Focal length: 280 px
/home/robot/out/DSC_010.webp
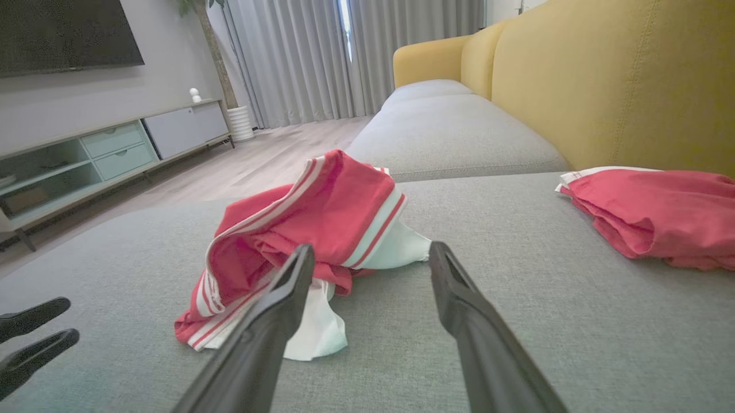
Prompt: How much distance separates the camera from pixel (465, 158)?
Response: approx. 61.0 centimetres

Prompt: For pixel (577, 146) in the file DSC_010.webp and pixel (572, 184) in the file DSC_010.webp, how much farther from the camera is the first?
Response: approx. 27.5 centimetres

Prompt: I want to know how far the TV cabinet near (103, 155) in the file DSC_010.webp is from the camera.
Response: approx. 172.2 centimetres

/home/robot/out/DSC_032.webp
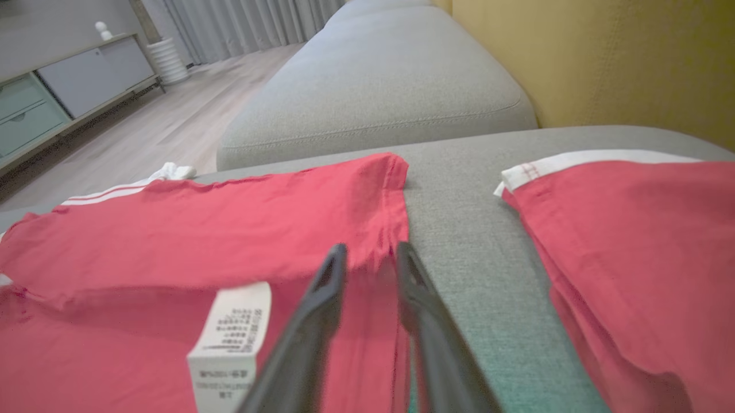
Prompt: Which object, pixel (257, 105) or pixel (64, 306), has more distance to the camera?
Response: pixel (257, 105)

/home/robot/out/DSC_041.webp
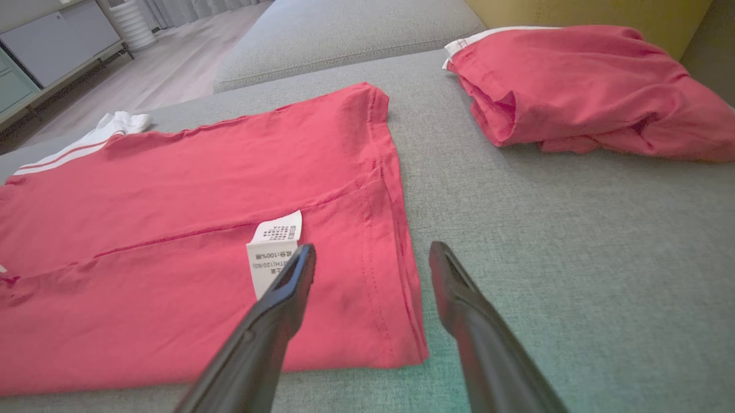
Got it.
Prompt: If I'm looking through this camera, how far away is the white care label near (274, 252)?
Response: approx. 14.4 centimetres

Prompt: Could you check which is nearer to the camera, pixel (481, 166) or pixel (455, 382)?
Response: pixel (455, 382)

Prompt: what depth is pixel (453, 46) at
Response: approx. 25.0 centimetres

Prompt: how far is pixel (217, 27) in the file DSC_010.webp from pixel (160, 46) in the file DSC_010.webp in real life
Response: approx. 101.6 centimetres

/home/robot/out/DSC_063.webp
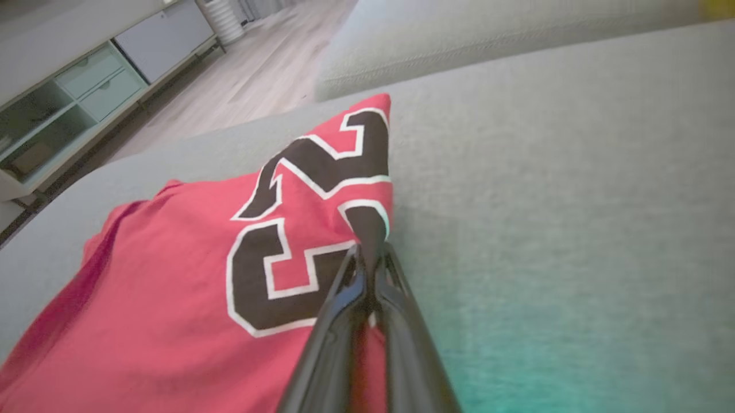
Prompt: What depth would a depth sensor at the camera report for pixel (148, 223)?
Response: approx. 16.2 centimetres

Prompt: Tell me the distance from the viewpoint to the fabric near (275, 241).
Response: approx. 10.6 centimetres

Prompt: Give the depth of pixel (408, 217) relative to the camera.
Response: approx. 14.9 centimetres

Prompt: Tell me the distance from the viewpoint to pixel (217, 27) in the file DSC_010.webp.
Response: approx. 322.7 centimetres

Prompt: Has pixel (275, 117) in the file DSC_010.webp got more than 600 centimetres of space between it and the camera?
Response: no

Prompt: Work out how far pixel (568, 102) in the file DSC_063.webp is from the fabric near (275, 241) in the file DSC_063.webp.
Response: approx. 19.3 centimetres

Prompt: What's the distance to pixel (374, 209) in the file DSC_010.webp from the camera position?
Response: approx. 20.8 centimetres

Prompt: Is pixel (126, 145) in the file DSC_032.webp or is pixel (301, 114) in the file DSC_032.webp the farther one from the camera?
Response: pixel (126, 145) in the file DSC_032.webp

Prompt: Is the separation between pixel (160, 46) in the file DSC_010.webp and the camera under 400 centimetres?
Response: yes

